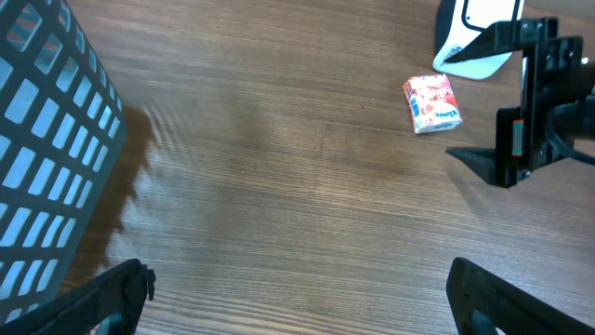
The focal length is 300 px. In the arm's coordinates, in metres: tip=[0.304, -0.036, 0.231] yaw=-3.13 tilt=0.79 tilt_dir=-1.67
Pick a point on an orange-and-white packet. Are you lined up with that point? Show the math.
Orange-and-white packet: at (429, 91)
Spot straight below the gripper: (271, 271)
Offset right in the picture ≈ 0.189 m
Offset up in the picture ≈ 0.218 m
Picture right, in the arm's axes = (cos(yaw), sin(yaw)) = (cos(-3.13), sin(-3.13)) = (-1.000, -0.012)
Picture up, in the arm's axes = (-sin(yaw), cos(yaw)) = (0.012, -1.000)
Move = offset right × picture right + offset up × picture up = 0.189 × (-1.000, -0.012) + 0.218 × (0.012, -1.000) = (-0.186, -0.220) m
New position = tip + move = (0.304, -0.036) + (-0.186, -0.220) = (0.118, -0.256) m
Distance to move = √((-0.186)² + (-0.220)²) = 0.288 m
Lined up (within 0.02 m)? 0.288 ≥ 0.02, so no
